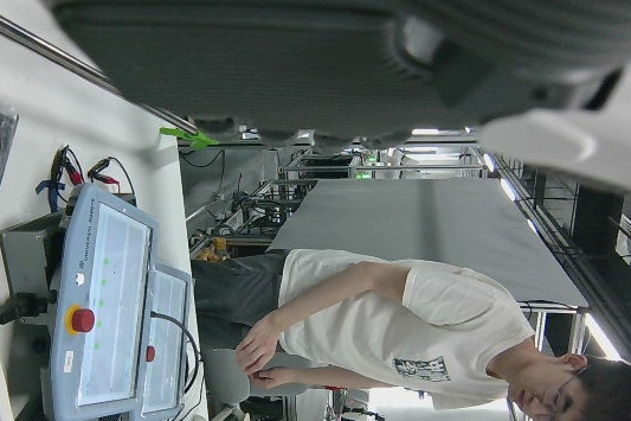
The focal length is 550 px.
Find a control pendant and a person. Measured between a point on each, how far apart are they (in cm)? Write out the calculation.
Control pendant: pixel (105, 304), depth ~ 74.1 cm
Person: pixel (396, 327), depth ~ 128.9 cm
Difference across the image ~ 51.9 cm
Depth difference = 128.9 - 74.1 = 54.8 cm
Total distance = sqrt(difference across the image**2 + depth difference**2) = sqrt(51.9**2 + 54.8**2) = 75.5 cm
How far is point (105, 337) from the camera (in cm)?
74.6
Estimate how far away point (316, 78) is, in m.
0.086
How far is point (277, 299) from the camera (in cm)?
140.2
